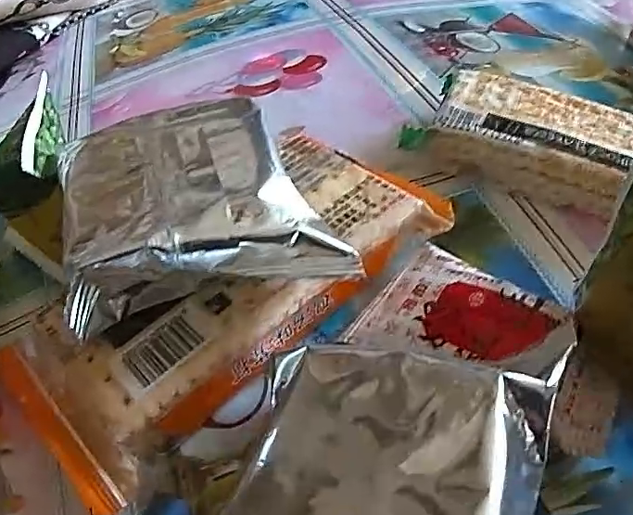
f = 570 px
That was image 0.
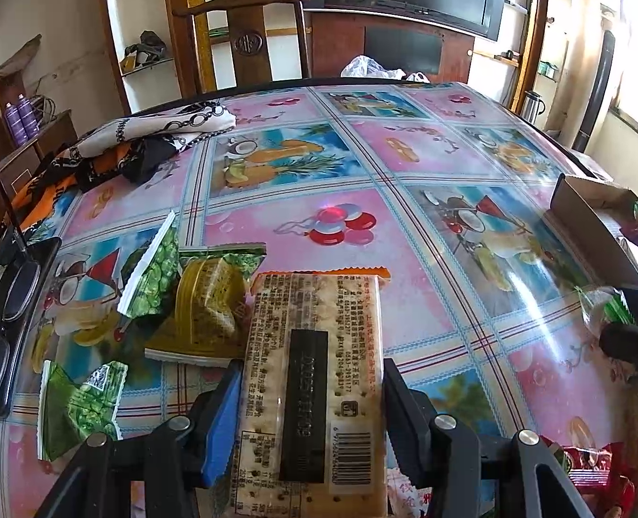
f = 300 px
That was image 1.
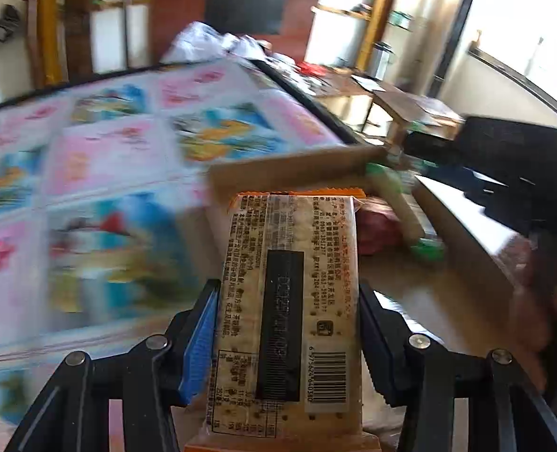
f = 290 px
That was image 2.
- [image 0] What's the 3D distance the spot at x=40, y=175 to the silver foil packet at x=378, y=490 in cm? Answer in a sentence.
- They're about 15 centimeters apart.
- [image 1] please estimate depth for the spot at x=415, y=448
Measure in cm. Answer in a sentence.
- That's 7 centimeters.
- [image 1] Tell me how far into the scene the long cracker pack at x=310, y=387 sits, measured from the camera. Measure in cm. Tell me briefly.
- Estimated at 10 centimeters.
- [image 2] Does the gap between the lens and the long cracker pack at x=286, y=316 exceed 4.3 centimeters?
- Yep.
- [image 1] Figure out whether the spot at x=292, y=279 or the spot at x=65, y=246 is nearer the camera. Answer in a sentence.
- The spot at x=292, y=279 is closer to the camera.
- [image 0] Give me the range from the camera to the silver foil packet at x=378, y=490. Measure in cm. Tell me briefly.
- Roughly 9 centimeters.
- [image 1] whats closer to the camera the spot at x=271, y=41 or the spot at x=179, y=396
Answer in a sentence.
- It's the spot at x=179, y=396.
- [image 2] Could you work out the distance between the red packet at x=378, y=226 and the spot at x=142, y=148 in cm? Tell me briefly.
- Around 27 centimeters, point to point.
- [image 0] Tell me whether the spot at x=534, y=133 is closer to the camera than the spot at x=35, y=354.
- Nope.
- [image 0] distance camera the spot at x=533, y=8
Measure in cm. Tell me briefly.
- Approximately 30 centimeters.
